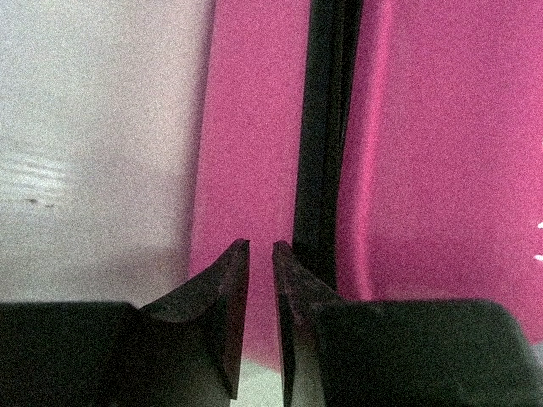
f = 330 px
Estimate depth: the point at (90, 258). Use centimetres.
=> approx. 17.2 cm
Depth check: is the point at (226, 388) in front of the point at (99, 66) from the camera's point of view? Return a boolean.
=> true
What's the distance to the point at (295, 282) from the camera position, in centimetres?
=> approx. 9.2 cm
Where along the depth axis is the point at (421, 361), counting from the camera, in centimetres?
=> approx. 2.9 cm
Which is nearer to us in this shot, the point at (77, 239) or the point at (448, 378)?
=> the point at (448, 378)
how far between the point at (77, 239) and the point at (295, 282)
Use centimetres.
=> approx. 12.7 cm
